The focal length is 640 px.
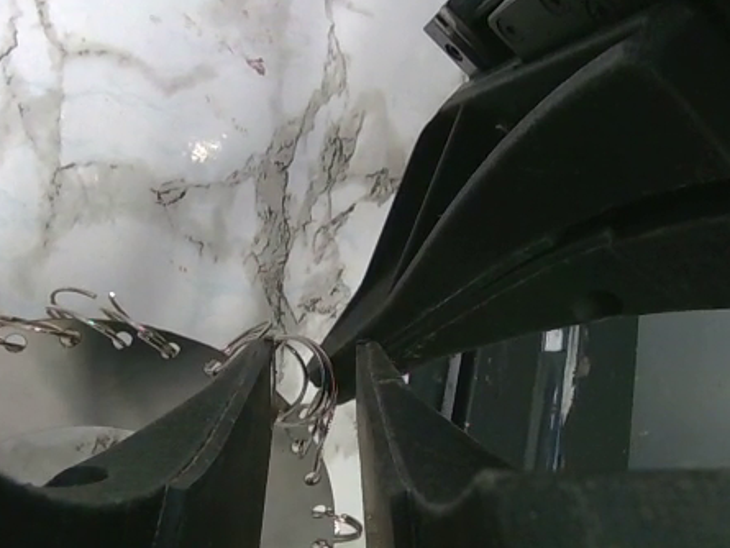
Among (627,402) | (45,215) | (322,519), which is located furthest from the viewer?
(627,402)

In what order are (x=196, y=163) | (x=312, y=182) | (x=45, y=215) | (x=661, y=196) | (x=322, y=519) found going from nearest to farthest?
(x=661, y=196) → (x=322, y=519) → (x=45, y=215) → (x=196, y=163) → (x=312, y=182)

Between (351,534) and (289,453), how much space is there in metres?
0.097

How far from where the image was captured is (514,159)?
10.7cm

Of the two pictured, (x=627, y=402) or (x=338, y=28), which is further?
(x=627, y=402)

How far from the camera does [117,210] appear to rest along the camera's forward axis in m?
0.216

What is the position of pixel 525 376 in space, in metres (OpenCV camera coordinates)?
(0.081, 0.052, 0.327)

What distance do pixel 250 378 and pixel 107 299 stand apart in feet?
0.375

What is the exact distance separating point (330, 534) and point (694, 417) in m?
0.314

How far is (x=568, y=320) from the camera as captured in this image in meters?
0.127

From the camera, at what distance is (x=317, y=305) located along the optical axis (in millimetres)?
258

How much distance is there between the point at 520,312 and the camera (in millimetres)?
130

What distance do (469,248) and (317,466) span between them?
83 mm

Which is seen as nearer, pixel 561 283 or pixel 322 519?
pixel 561 283

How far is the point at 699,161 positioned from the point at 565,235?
33 mm

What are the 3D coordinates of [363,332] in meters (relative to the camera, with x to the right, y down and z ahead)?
(0.000, 0.014, 0.150)

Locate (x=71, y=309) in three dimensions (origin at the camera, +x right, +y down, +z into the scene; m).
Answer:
(-0.094, 0.011, 0.202)

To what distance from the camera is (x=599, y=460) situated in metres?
0.345

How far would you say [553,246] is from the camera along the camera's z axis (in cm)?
11.8

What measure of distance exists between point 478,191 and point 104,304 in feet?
0.470

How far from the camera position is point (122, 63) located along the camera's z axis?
226 millimetres

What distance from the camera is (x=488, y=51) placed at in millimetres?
157

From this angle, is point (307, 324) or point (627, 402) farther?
point (627, 402)
